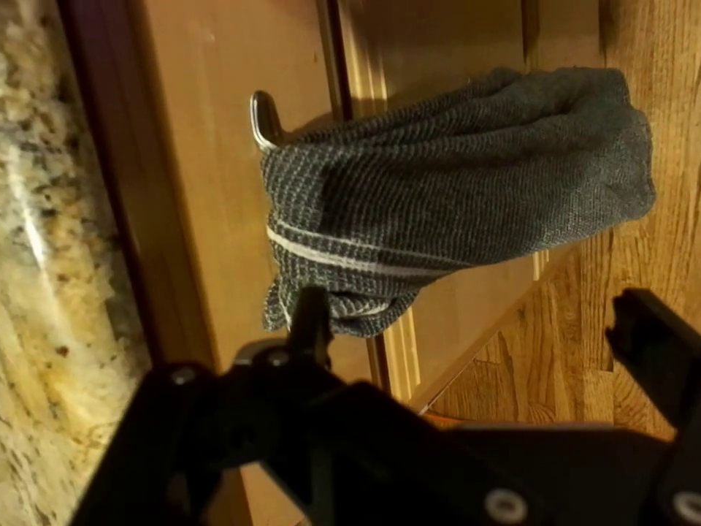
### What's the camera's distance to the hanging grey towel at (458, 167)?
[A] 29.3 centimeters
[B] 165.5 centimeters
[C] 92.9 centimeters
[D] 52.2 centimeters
[A] 29.3 centimeters

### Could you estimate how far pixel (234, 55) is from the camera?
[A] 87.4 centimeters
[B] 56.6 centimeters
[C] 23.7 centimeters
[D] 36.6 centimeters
[C] 23.7 centimeters

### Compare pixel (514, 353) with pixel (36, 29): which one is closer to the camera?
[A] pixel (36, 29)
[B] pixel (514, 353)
[A] pixel (36, 29)

